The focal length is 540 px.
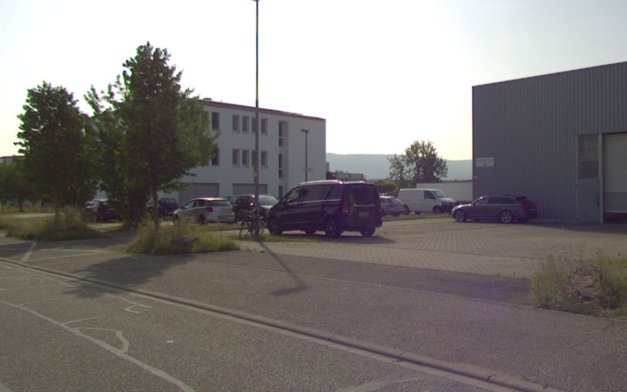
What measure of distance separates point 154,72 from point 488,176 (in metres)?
20.7

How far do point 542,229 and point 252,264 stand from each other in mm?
16469

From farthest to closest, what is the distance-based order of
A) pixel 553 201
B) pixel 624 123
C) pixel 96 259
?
pixel 553 201 > pixel 624 123 > pixel 96 259

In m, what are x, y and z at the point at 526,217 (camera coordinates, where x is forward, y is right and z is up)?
(26.32, 10.78, -1.07)

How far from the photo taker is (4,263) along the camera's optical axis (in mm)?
15570

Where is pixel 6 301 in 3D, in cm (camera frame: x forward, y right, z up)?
(895, -455, -153)

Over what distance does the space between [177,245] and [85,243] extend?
23.5 feet

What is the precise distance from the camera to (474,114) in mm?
31369

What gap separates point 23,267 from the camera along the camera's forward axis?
1425 cm

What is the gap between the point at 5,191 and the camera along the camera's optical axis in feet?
197

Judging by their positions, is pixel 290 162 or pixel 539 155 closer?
pixel 539 155

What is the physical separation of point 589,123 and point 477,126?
22.1 feet

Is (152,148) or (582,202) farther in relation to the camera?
(582,202)

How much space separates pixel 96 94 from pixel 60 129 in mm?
3617

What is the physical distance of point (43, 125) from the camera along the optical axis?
23.1 metres

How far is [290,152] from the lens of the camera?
54980 mm

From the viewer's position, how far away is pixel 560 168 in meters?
27.3

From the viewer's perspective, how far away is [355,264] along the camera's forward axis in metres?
11.6

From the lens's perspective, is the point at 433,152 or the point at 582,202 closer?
the point at 582,202

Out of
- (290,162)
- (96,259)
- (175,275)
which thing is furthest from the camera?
(290,162)

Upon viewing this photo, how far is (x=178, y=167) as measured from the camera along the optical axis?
17.1 m

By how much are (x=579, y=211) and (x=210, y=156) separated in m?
18.5

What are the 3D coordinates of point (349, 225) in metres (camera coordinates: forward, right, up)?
(17.81, 1.23, -0.95)
